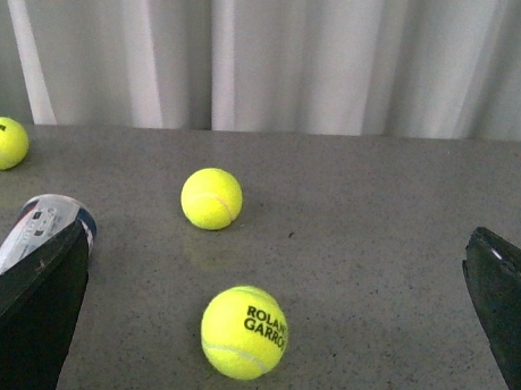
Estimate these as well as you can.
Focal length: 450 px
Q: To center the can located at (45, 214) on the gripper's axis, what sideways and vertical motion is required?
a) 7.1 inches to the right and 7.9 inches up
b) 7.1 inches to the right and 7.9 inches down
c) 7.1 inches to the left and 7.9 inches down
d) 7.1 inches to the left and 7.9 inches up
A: c
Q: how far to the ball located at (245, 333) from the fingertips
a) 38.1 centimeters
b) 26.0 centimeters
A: b
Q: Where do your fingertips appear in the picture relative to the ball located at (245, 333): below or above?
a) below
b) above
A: b
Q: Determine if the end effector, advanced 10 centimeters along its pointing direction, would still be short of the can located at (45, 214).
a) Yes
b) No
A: a
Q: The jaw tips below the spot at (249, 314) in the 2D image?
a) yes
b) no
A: b
